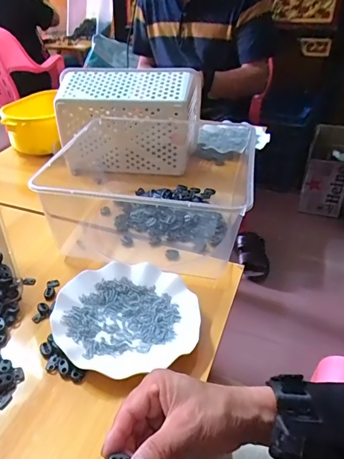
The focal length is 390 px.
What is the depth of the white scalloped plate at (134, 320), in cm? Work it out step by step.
Endpoints: (49, 320), (201, 320)
Real size ≈ 19.4 cm
Apparent size = 201 - 49 = 152 px
Depth = focal length · real size / apparent size = 390 · 19.4 / 152 = 49.8 cm
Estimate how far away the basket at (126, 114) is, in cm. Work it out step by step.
Endpoints: (56, 119), (199, 119)
Real size ≈ 30.6 cm
Apparent size = 199 - 56 = 143 px
Depth = focal length · real size / apparent size = 390 · 30.6 / 143 = 83.5 cm
